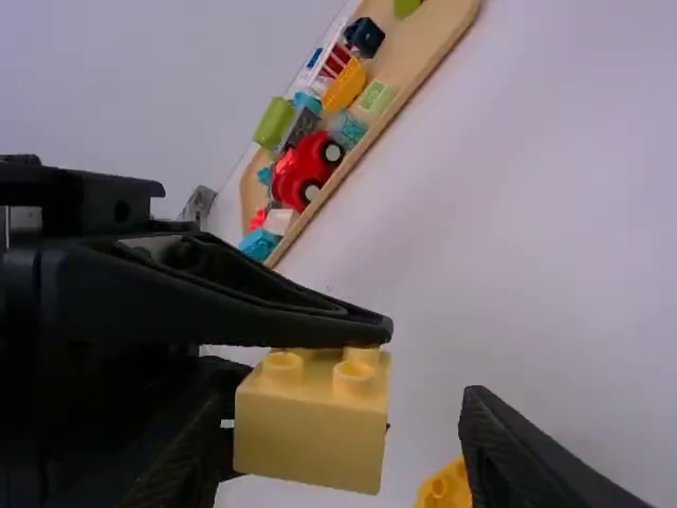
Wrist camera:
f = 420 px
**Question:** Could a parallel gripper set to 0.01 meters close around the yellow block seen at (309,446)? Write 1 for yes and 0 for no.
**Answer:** 0

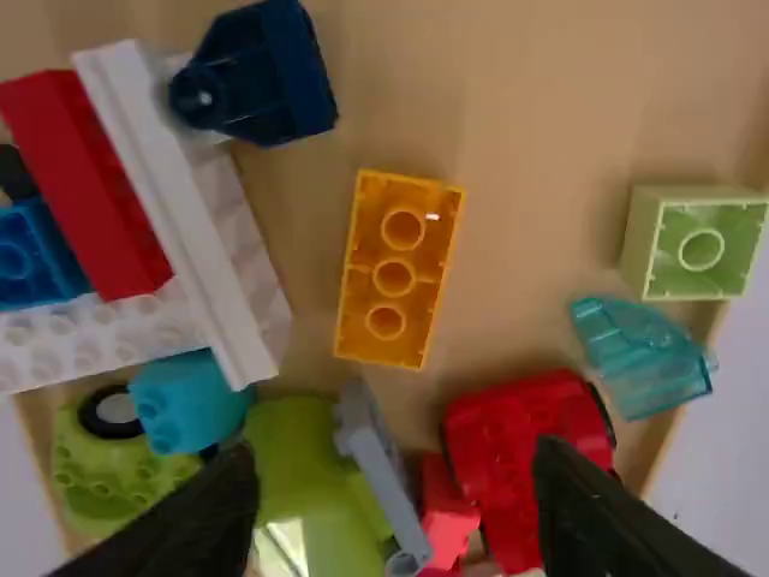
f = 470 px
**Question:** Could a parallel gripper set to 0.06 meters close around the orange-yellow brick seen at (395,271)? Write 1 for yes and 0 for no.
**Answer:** 1

